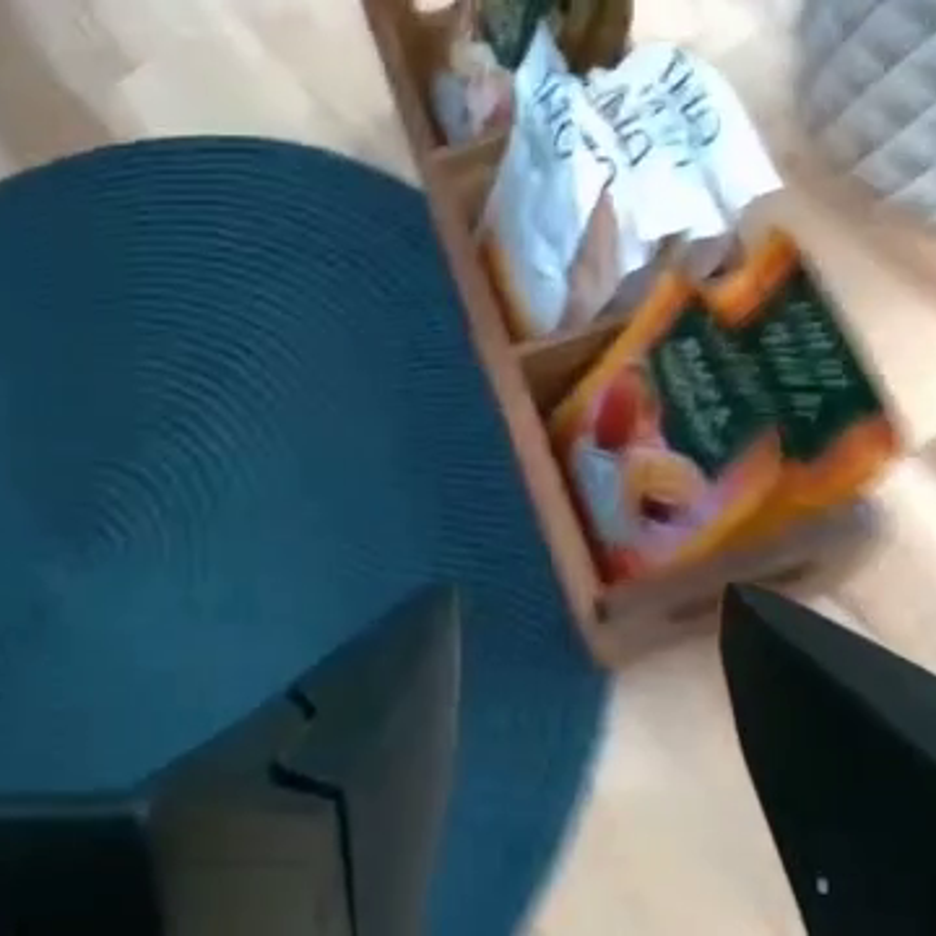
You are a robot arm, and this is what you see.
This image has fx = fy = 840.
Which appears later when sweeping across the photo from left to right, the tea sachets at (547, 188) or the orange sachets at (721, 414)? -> The orange sachets.
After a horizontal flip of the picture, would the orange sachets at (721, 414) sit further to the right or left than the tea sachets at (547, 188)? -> Left.
